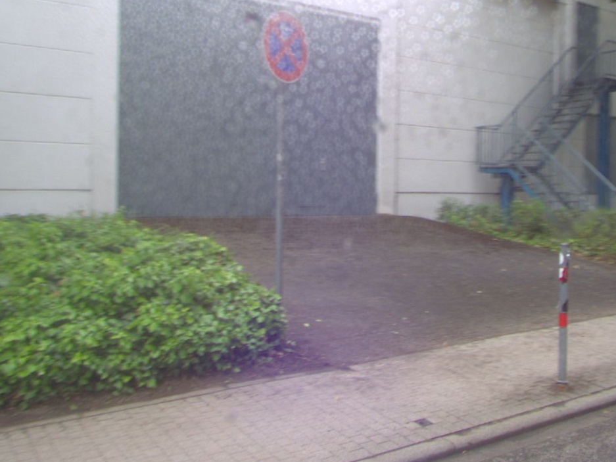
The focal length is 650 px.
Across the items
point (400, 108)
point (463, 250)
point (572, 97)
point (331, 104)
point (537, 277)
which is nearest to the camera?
point (537, 277)

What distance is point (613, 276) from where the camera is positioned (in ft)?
30.8

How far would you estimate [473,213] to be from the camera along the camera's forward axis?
44.8 ft

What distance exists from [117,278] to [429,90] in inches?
461

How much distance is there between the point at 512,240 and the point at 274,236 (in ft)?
14.8

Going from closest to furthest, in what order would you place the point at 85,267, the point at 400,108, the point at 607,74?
the point at 85,267
the point at 400,108
the point at 607,74

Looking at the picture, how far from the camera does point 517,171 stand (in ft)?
49.1

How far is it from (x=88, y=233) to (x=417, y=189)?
30.7 feet

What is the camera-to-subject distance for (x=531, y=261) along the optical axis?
391 inches

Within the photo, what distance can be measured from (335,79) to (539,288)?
22.9ft

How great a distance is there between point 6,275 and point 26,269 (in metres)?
0.44

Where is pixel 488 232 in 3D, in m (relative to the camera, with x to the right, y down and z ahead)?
(3.59, 0.03, 12.73)

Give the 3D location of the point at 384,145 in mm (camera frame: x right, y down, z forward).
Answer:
(1734, -1854, 14433)

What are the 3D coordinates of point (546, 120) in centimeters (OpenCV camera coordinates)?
(656, -291, 1737)

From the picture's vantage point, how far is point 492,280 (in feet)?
28.2

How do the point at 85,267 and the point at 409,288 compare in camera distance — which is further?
the point at 409,288

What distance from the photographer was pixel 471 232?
484 inches

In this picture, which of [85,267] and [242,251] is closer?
[85,267]

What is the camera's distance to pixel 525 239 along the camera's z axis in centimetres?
1156

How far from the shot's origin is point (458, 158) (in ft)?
51.7

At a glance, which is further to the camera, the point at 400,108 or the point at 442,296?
the point at 400,108

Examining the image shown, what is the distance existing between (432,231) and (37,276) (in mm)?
8419

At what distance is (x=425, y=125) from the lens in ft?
49.6
